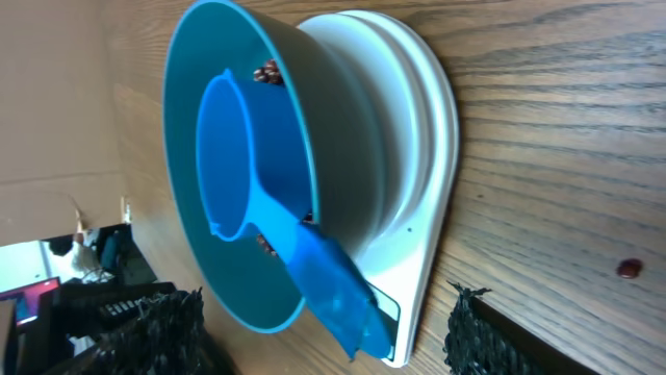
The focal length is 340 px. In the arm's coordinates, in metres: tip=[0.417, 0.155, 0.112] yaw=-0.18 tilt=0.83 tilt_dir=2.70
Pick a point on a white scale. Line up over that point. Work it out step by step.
White scale: at (389, 57)
Spot straight below the gripper: (346, 300)
Gap right in the image: about -0.046 m, after correcting for the viewing angle (in raw pixels, the point is right of the landing spot)
Gap up in the image: about 0.078 m
Image right, in the arm's axes = (cos(yaw), sin(yaw)) = (cos(-0.18), sin(-0.18)) = (0.984, -0.179)
Image up, in the arm's axes = (-sin(yaw), cos(yaw)) = (0.179, 0.984)
Move = gap right * image right + gap up * image up = -0.046 * (0.984, -0.179) + 0.078 * (0.179, 0.984) = (-0.031, 0.085) m
Goal = tip + move = (0.417, 0.155) + (-0.031, 0.085) = (0.386, 0.240) m
Distance to move = sqrt((-0.031)^2 + 0.085^2) = 0.090 m
Lined up before moving (within 0.02 m)? 0.090 >= 0.02, so no
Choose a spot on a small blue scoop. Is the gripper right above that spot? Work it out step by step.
Small blue scoop: at (253, 170)
Spot straight below the gripper: (346, 300)
Gap right in the image: about -0.061 m
Gap up in the image: about 0.029 m
Image right, in the arm's axes = (cos(yaw), sin(yaw)) = (cos(-0.18), sin(-0.18)) = (0.984, -0.179)
Image up, in the arm's axes = (-sin(yaw), cos(yaw)) = (0.179, 0.984)
Move = gap right * image right + gap up * image up = -0.061 * (0.984, -0.179) + 0.029 * (0.179, 0.984) = (-0.055, 0.039) m
Goal = tip + move = (0.417, 0.155) + (-0.055, 0.039) = (0.362, 0.194) m
Distance to move = sqrt((-0.055)^2 + 0.039^2) = 0.067 m
Lined up (within 0.02 m)? 0.067 >= 0.02, so no
